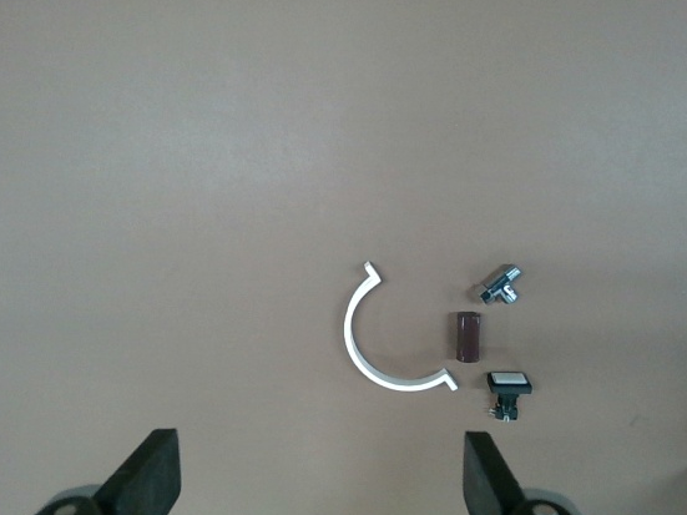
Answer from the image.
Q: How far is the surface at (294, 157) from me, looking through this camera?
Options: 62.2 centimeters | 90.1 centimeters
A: 62.2 centimeters
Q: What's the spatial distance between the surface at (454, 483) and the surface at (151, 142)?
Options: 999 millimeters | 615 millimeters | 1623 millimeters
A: 615 millimeters
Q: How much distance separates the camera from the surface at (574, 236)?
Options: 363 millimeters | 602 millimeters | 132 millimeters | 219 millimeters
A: 602 millimeters
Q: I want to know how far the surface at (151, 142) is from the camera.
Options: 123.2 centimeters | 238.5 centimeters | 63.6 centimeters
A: 63.6 centimeters
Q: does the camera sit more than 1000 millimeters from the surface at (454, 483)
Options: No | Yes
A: No
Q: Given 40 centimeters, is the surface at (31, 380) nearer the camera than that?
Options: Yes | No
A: No
